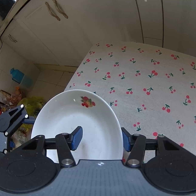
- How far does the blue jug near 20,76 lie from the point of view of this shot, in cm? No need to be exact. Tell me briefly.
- The blue jug near 20,76 has a depth from the camera of 117 centimeters.
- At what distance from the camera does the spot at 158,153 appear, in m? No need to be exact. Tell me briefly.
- From where the picture was taken, the spot at 158,153 is about 0.06 meters away.
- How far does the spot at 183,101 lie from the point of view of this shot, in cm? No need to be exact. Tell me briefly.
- The spot at 183,101 is at a depth of 14 centimeters.
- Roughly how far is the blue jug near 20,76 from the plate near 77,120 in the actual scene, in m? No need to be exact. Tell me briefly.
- The distance from the blue jug near 20,76 to the plate near 77,120 is 1.42 meters.
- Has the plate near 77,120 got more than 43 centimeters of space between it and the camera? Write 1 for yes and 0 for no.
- 0
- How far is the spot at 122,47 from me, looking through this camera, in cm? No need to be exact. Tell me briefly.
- The z-distance from the camera to the spot at 122,47 is 23 centimeters.
